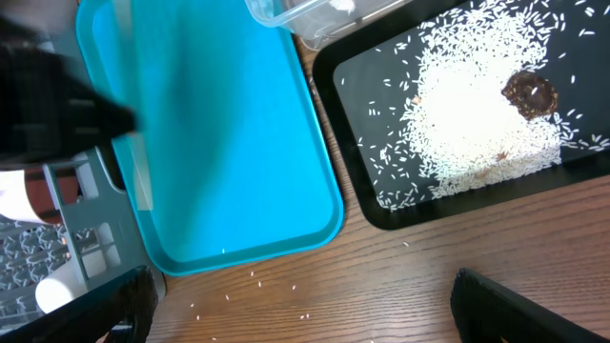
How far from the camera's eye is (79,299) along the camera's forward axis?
0.230 ft

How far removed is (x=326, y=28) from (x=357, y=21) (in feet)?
0.10

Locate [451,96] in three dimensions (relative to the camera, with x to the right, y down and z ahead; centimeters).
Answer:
(14.1, -7.0, 29.1)

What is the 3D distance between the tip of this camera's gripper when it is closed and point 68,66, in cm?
22.1

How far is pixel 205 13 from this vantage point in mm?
378

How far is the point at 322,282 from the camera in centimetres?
36.9

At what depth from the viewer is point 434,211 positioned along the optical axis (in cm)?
30.2

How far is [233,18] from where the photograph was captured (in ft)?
1.20

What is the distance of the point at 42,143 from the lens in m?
0.20

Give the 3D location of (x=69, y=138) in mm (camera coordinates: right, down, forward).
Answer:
(-157, -21, 207)

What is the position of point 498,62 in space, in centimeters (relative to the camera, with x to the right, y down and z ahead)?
(17.6, -9.7, 27.4)

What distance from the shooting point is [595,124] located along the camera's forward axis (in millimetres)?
256

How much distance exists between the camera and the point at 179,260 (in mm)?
441

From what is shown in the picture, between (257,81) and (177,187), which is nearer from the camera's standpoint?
(257,81)

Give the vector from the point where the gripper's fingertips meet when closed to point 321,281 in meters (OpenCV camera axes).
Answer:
(0.023, 0.098, 0.274)

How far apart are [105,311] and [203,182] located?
350 millimetres

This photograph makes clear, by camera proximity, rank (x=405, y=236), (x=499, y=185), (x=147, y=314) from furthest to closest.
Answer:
(x=405, y=236)
(x=499, y=185)
(x=147, y=314)

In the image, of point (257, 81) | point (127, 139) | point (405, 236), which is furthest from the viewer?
point (127, 139)

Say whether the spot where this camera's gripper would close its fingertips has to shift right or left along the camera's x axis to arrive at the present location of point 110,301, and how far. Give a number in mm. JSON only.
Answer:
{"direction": "left", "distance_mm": 46}

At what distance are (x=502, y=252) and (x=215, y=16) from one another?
407 mm

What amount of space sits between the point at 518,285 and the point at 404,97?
0.21 m

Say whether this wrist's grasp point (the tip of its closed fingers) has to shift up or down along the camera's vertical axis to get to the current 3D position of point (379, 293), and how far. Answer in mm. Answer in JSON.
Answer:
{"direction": "down", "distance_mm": 104}

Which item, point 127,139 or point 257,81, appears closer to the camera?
point 257,81

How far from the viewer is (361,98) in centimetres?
32.2

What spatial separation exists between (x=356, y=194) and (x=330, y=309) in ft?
0.49

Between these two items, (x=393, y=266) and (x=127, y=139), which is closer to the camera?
(x=393, y=266)

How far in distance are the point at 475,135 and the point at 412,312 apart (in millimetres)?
197
